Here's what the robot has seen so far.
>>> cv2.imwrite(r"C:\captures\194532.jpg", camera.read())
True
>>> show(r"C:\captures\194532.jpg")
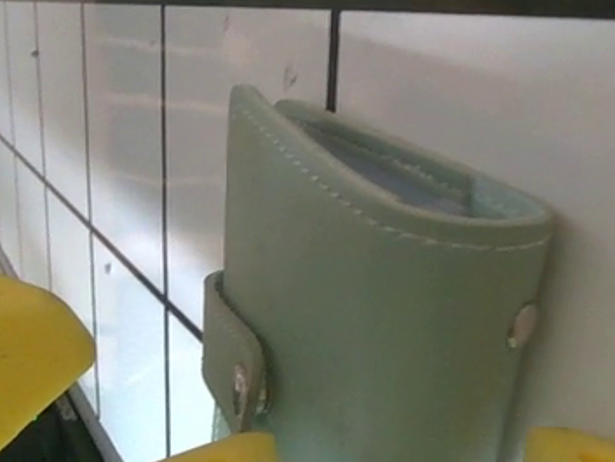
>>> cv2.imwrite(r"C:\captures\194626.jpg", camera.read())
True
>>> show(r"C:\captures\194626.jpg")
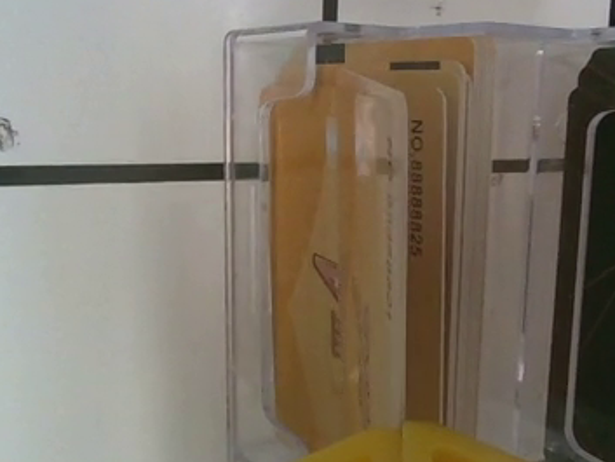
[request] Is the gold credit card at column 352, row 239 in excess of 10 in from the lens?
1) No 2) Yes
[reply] 1
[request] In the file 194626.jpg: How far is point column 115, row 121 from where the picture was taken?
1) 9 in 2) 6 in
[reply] 2
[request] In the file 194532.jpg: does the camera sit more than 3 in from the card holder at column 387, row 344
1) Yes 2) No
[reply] 1
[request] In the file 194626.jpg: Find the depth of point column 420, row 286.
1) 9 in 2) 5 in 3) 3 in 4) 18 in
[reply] 2
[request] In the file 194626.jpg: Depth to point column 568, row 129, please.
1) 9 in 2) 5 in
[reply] 2
